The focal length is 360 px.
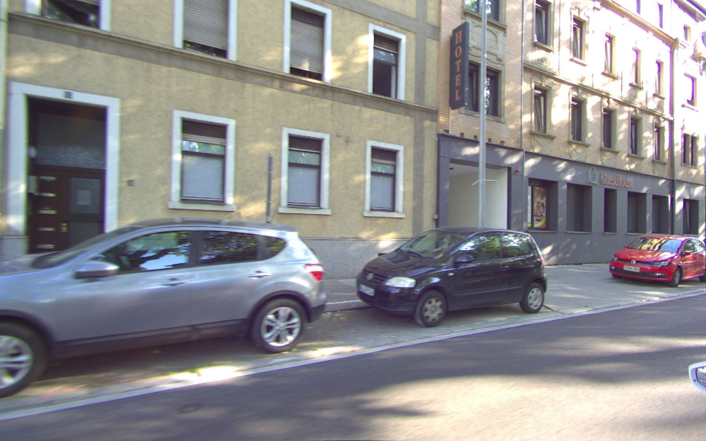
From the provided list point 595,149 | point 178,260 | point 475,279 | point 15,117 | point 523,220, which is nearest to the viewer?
point 178,260

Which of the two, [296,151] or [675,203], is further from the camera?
[675,203]

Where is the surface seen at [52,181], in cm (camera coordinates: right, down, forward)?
(-648, -85, 775)

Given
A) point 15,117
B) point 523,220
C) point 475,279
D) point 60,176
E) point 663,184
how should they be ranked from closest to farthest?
point 475,279 < point 15,117 < point 60,176 < point 523,220 < point 663,184

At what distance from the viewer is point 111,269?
368cm

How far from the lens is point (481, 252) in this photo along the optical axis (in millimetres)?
6906

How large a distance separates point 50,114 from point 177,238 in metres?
5.70

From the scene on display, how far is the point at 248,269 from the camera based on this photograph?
14.0ft

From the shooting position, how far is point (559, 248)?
15.0m

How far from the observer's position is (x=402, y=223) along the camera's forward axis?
11084 mm

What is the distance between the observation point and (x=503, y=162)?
13.2 m

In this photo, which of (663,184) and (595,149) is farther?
(663,184)

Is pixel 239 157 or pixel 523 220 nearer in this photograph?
pixel 239 157

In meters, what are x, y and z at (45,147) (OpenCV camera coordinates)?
(-6.58, -1.54, 7.67)

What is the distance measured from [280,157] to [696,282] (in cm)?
1278

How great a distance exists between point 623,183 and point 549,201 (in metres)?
5.65

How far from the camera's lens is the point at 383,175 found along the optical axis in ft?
36.2

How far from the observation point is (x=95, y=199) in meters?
8.14

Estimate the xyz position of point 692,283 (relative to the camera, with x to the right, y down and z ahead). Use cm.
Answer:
(1011, 172, 1086)

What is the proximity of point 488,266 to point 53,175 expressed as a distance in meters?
9.06

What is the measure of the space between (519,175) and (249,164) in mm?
9887

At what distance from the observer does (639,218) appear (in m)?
18.7

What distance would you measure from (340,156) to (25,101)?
681 cm
